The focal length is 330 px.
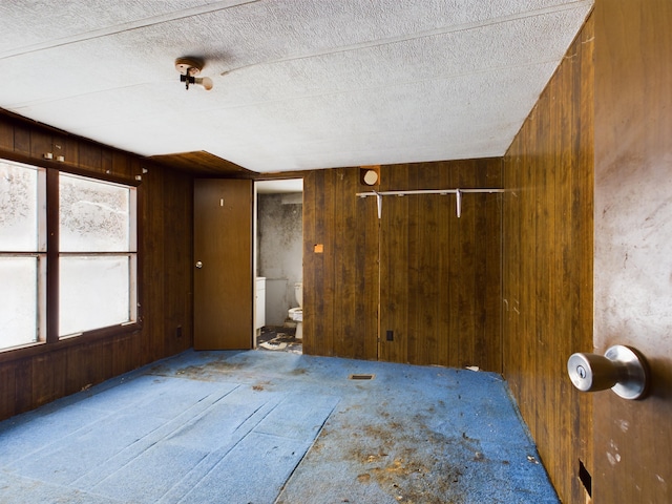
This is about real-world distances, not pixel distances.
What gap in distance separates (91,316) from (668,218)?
3704 mm

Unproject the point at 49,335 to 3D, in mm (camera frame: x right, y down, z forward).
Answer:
(-2231, 651, 2553)

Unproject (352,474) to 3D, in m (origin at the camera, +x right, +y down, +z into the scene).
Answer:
(0.09, 1.20, 1.77)

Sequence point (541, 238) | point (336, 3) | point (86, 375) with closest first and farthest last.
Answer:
point (336, 3) → point (541, 238) → point (86, 375)

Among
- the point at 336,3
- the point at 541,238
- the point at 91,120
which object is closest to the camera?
the point at 336,3

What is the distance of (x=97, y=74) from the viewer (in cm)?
172

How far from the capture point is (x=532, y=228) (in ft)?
6.74

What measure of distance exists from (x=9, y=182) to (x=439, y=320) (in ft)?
12.5

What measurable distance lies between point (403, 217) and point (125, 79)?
103 inches

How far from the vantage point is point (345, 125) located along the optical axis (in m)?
2.46

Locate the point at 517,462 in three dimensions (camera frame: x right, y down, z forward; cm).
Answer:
(102, 119, 185)

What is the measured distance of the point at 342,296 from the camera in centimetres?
376

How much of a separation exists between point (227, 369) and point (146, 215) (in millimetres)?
1809

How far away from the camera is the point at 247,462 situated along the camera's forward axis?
6.12ft

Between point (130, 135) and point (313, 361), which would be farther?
point (313, 361)

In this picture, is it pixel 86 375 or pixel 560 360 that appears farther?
pixel 86 375

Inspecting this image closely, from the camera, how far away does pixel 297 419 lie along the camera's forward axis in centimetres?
236

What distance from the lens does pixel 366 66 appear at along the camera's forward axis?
166 cm

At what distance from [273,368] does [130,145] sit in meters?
2.53

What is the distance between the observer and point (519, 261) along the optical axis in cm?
245

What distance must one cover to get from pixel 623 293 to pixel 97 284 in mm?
3640

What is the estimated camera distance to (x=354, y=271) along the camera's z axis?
370 cm

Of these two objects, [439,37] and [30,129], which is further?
[30,129]
